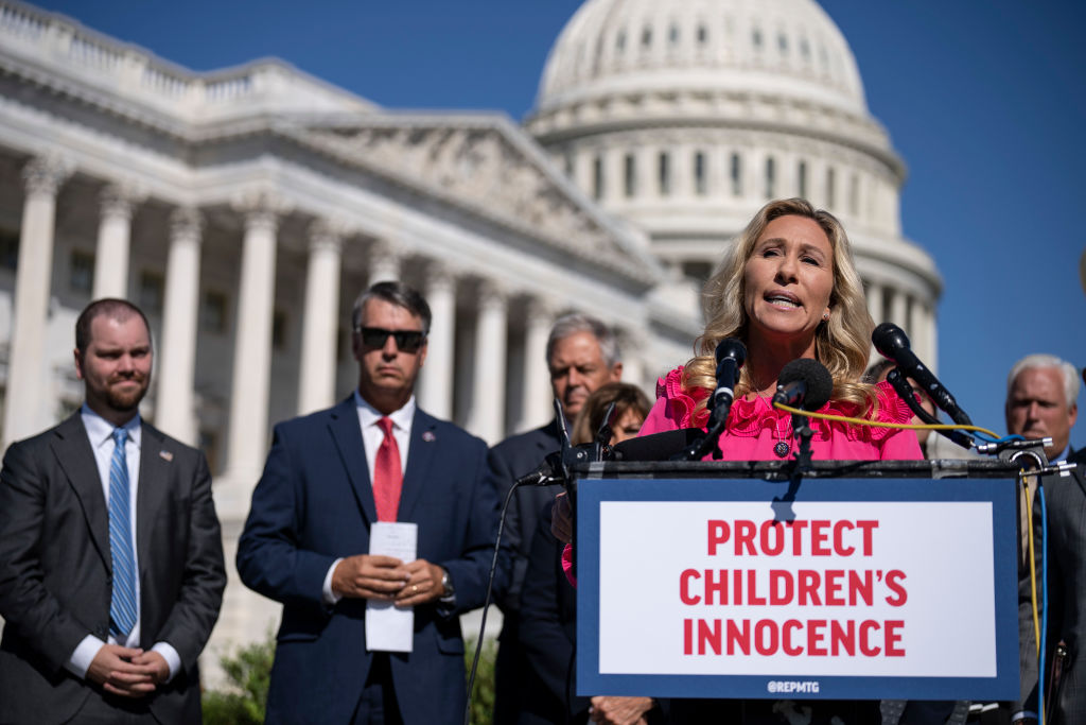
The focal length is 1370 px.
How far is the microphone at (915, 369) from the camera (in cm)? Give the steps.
Opposite edges: (876, 326), (972, 423)
Real size across the line of sight ≈ 37.9 cm
Size in pixels = √((972 - 876)² + (423 - 326)²) = 136 px
Depth = focal length · real size / size in pixels = 1370 · 37.9 / 136 = 381.8 cm
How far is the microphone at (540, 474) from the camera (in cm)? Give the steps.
Opposite edges: (515, 482), (565, 482)
Real size across the line of sight ≈ 14.7 cm
Size in pixels = 565 - 515 = 50 px
Depth = focal length · real size / size in pixels = 1370 · 14.7 / 50 = 402.8 cm
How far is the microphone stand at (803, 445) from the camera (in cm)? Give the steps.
Opposite edges: (801, 414), (805, 472)
Real size across the line of sight ≈ 14.7 cm
Size in pixels = √((805 - 801)² + (472 - 414)²) = 58 px
Depth = focal length · real size / size in pixels = 1370 · 14.7 / 58 = 347.2 cm
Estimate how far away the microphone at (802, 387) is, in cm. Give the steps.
Opposite edges: (777, 384), (833, 384)
Real size across the line of sight ≈ 14.7 cm
Size in pixels = 833 - 777 = 56 px
Depth = focal length · real size / size in pixels = 1370 · 14.7 / 56 = 359.6 cm
